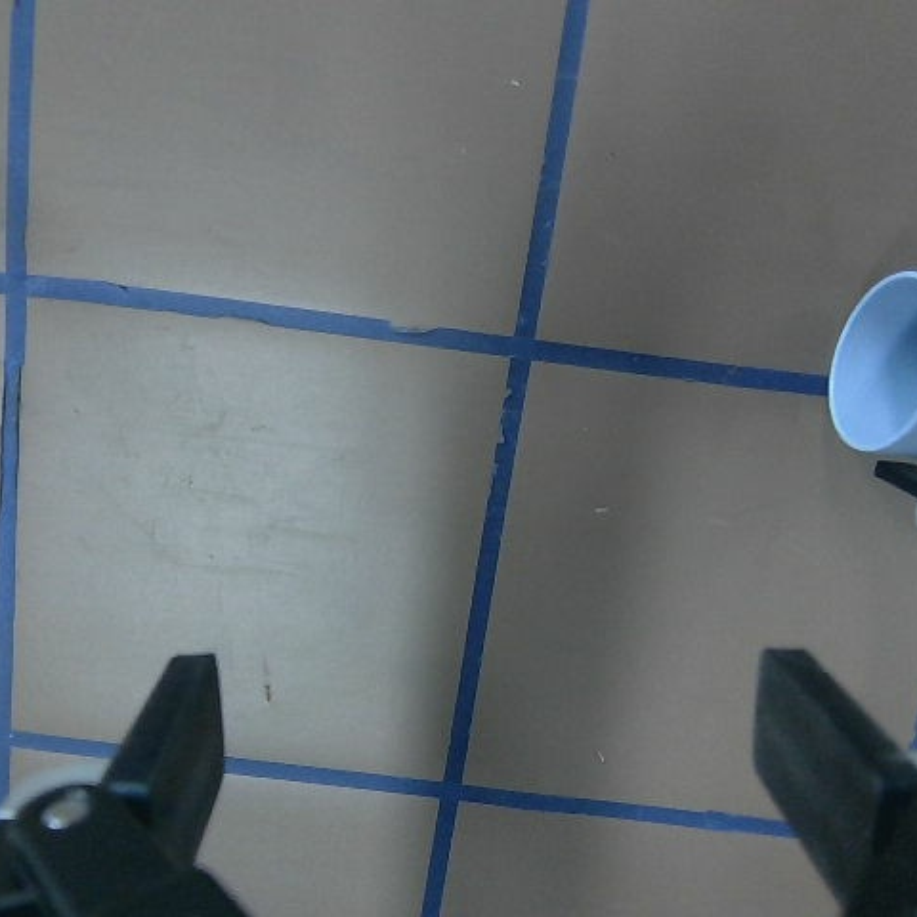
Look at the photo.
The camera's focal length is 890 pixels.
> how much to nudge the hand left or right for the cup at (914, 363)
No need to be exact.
0.20 m to the right
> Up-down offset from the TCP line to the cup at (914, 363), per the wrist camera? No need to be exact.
0.03 m up
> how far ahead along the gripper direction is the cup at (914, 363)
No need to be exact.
0.25 m
